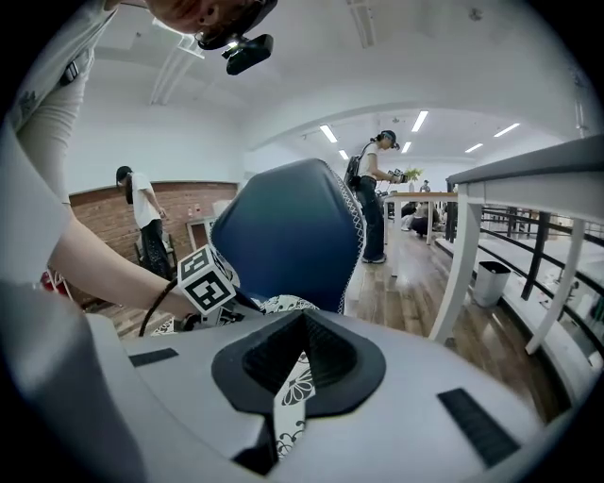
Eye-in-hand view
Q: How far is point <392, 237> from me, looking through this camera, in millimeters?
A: about 2463 mm
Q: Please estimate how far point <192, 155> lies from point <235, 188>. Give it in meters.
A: about 1.156 m
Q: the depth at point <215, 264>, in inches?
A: about 7.6 in
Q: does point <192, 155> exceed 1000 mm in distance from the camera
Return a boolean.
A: true
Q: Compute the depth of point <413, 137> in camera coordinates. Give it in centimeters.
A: about 360.7 cm
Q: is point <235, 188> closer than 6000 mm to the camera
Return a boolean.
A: true
